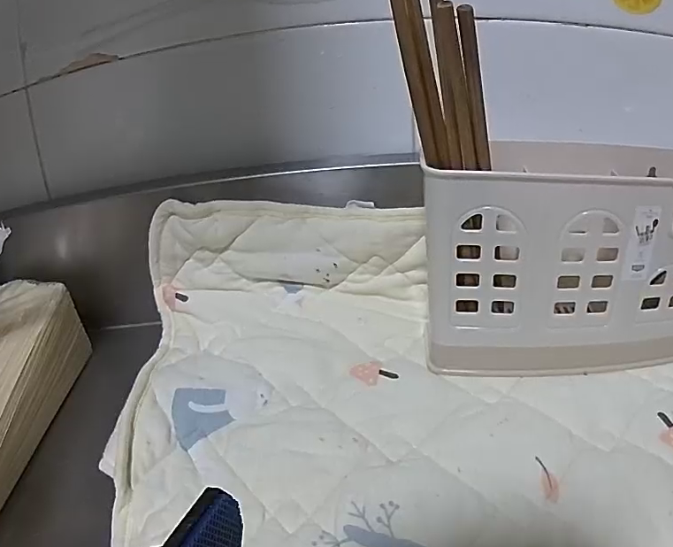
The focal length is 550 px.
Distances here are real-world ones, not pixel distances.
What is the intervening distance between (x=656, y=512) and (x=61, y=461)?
0.38 meters

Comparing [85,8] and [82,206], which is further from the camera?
[82,206]

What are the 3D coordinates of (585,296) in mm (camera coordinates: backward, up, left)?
(-312, -12, -153)

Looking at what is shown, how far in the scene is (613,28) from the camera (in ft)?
1.19

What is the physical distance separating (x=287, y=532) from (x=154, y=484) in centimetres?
8.8

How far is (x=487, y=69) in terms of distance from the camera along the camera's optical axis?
0.39 meters

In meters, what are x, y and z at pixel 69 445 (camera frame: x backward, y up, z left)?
(-0.349, -0.114, 0.200)

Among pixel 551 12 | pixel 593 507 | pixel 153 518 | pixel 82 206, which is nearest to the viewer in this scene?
pixel 593 507

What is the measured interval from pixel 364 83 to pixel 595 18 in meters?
0.19

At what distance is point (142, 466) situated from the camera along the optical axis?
298 mm

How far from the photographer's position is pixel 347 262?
41.3cm

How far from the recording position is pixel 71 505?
0.30 m

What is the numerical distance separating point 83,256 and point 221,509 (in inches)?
16.07

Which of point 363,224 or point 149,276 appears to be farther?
point 149,276

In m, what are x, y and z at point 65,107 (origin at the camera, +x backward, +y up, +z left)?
(-0.414, 0.145, 0.240)

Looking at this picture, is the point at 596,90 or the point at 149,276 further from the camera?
the point at 149,276

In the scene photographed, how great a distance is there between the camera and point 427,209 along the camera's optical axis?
30.8 centimetres

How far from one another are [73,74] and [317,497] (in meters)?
0.38

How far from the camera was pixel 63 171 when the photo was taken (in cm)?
44.2

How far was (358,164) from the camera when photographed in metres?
0.41

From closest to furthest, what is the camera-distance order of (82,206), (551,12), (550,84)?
1. (551,12)
2. (550,84)
3. (82,206)

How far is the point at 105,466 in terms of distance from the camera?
297 millimetres

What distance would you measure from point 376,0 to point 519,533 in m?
0.36
